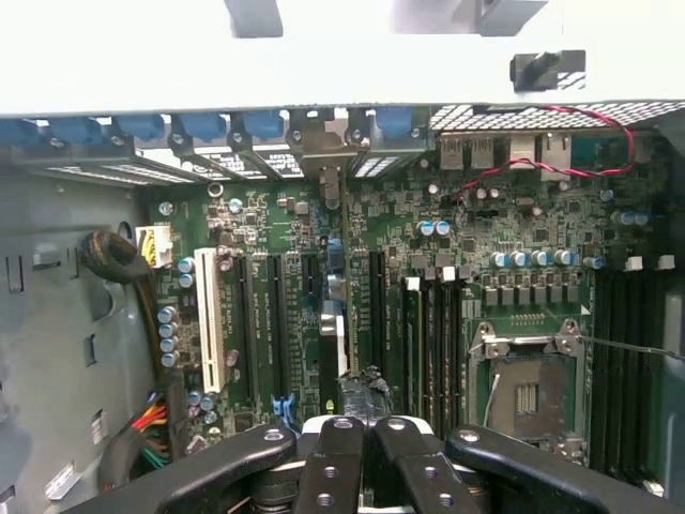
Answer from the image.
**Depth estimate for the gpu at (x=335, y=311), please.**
20.0cm

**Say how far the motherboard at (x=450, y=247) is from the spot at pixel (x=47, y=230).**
20.8cm

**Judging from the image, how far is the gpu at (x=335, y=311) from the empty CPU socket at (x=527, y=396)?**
15.5cm

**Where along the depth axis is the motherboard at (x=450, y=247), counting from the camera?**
26.0cm

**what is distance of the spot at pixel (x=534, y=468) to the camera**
8.7cm

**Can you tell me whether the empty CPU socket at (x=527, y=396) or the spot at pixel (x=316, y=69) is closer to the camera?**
the spot at pixel (x=316, y=69)

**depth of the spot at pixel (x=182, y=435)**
25.4cm

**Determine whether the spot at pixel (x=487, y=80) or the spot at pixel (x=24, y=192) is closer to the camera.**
the spot at pixel (x=487, y=80)

